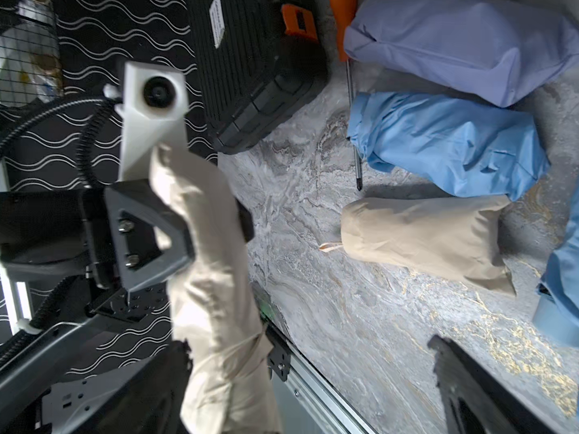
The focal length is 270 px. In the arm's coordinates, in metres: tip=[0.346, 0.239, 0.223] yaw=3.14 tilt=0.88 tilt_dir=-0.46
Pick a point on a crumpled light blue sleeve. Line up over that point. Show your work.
Crumpled light blue sleeve: pixel (440, 144)
Where the gripper would land: (478, 254)
Gap right in the picture ≈ -0.030 m
Gap up in the picture ≈ 0.080 m
Picture right, in the arm's axes = (cos(yaw), sin(yaw)) = (cos(3.14), sin(3.14)) = (-1.000, 0.002)
Picture up, in the arm's axes = (-sin(yaw), cos(yaw)) = (-0.002, -1.000)
Move = gap right × picture right + gap up × picture up = -0.030 × (-1.000, 0.002) + 0.080 × (-0.002, -1.000) = (0.030, -0.080) m
New position = tip + move = (0.346, 0.239) + (0.030, -0.080) = (0.376, 0.159) m
Length of the move = √(0.030² + (-0.080)²) = 0.085 m
Lined up before the move (within 0.02 m)? 0.085 ≥ 0.02, so no
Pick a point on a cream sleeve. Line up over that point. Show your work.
Cream sleeve: pixel (425, 237)
Where the gripper would land: (478, 254)
Gap right in the picture ≈ -0.041 m
Gap up in the picture ≈ 0.006 m
Picture right, in the arm's axes = (cos(yaw), sin(yaw)) = (cos(3.14), sin(3.14)) = (-1.000, 0.002)
Picture up, in the arm's axes = (-sin(yaw), cos(yaw)) = (-0.002, -1.000)
Move = gap right × picture right + gap up × picture up = -0.041 × (-1.000, 0.002) + 0.006 × (-0.002, -1.000) = (0.041, -0.006) m
New position = tip + move = (0.346, 0.239) + (0.041, -0.006) = (0.387, 0.233) m
Length of the move = √(0.041² + (-0.006)²) = 0.041 m
Lined up before the move (within 0.02 m)? 0.041 ≥ 0.02, so no
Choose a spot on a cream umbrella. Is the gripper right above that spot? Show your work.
Cream umbrella: pixel (209, 283)
Where the gripper would land: (478, 254)
Gap right in the picture ≈ -0.075 m
Gap up in the picture ≈ 0.005 m, ignoring height (the point only appears below the landing spot because of the viewpoint)
Picture right, in the arm's axes = (cos(yaw), sin(yaw)) = (cos(3.14), sin(3.14)) = (-1.000, 0.002)
Picture up, in the arm's axes = (-sin(yaw), cos(yaw)) = (-0.002, -1.000)
Move = gap right × picture right + gap up × picture up = -0.075 × (-1.000, 0.002) + 0.005 × (-0.002, -1.000) = (0.075, -0.005) m
New position = tip + move = (0.346, 0.239) + (0.075, -0.005) = (0.421, 0.234) m
Length of the move = √(0.075² + (-0.005)²) = 0.075 m
Lined up (within 0.02 m)? 0.075 ≥ 0.02, so no
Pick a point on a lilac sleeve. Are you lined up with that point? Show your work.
Lilac sleeve: pixel (462, 44)
Where the gripper would land: (478, 254)
Gap right in the picture ≈ -0.017 m
Gap up in the picture ≈ 0.146 m
Picture right, in the arm's axes = (cos(yaw), sin(yaw)) = (cos(3.14), sin(3.14)) = (-1.000, 0.002)
Picture up, in the arm's axes = (-sin(yaw), cos(yaw)) = (-0.002, -1.000)
Move = gap right × picture right + gap up × picture up = -0.017 × (-1.000, 0.002) + 0.146 × (-0.002, -1.000) = (0.017, -0.146) m
New position = tip + move = (0.346, 0.239) + (0.017, -0.146) = (0.363, 0.093) m
Length of the move = √(0.017² + (-0.146)²) = 0.147 m
Lined up (within 0.02 m)? 0.147 ≥ 0.02, so no
